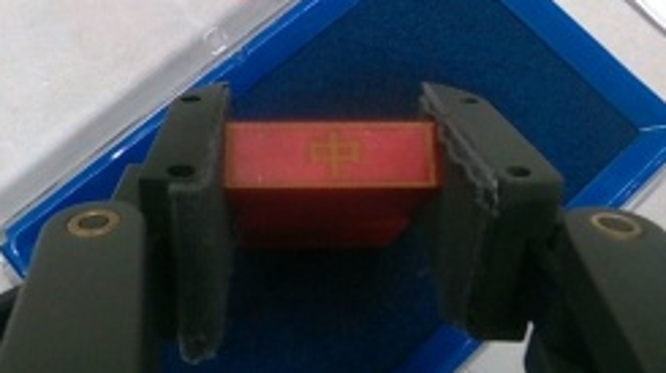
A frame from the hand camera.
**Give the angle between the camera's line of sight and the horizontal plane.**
74 deg

